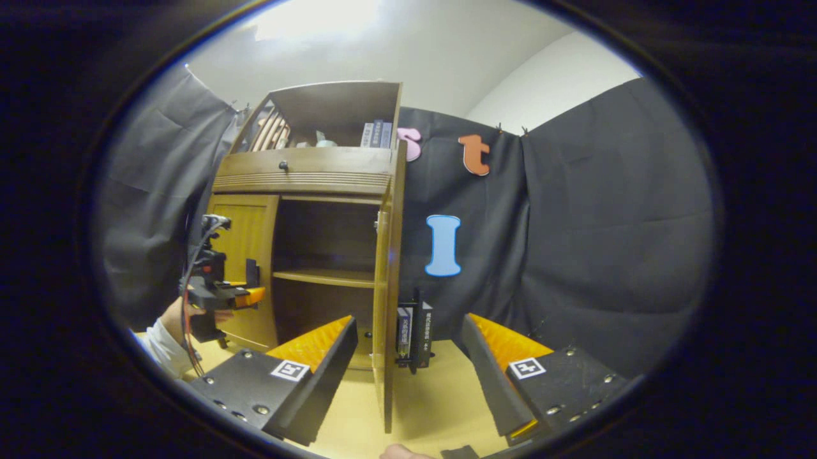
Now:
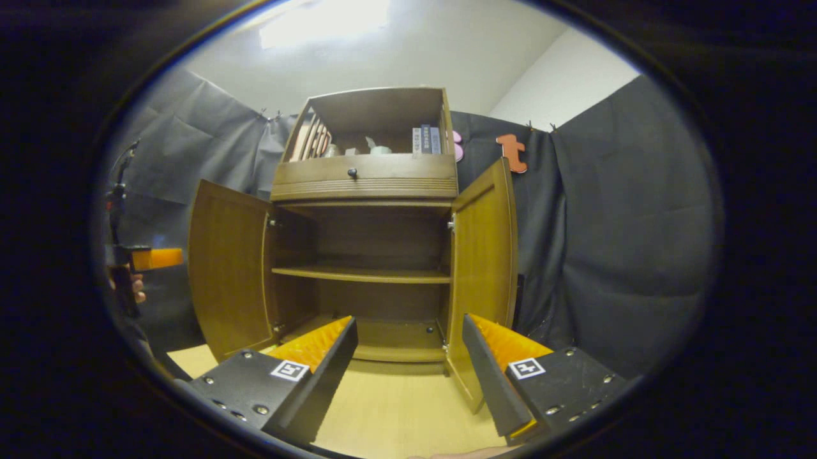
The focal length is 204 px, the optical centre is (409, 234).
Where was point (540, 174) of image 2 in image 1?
[503, 178]
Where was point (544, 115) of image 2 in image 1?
[518, 118]
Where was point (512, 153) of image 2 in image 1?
[474, 155]
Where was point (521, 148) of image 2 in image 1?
[485, 149]
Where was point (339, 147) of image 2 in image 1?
[290, 140]
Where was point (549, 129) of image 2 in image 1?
[520, 132]
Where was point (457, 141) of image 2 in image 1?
[415, 139]
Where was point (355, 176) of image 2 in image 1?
[286, 169]
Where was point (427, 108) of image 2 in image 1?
[383, 102]
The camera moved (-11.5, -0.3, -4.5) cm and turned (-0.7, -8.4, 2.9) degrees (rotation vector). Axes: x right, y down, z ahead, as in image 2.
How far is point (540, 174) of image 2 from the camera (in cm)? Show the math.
Same point in image 1: (503, 178)
Lens distortion: too large to triangulate
Depth by eye: about 95.7 cm
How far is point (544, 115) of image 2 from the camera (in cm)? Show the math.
Same point in image 1: (518, 118)
Lens distortion: too large to triangulate
Depth by eye: about 111.8 cm
